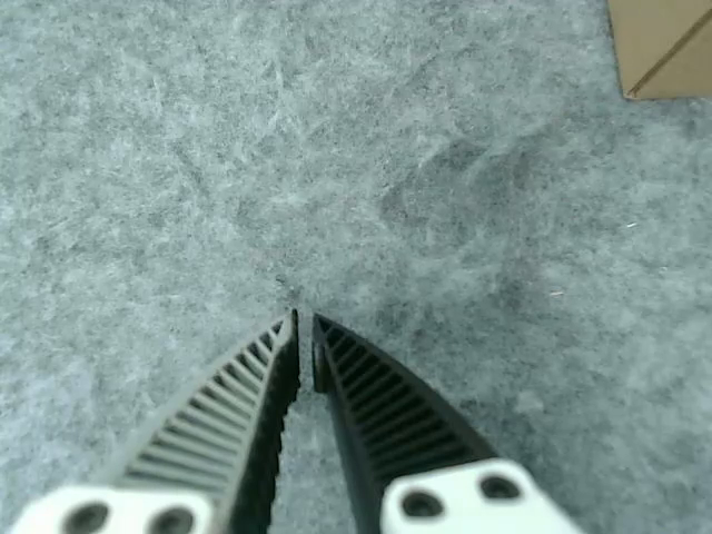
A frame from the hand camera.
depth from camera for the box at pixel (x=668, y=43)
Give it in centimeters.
13.5

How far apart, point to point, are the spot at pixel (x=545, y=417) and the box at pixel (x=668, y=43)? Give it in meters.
0.107

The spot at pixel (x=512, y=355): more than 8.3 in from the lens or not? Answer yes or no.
no

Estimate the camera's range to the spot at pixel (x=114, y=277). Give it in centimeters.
15.3

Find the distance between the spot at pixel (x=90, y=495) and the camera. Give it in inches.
2.8

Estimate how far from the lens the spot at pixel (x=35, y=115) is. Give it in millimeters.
165

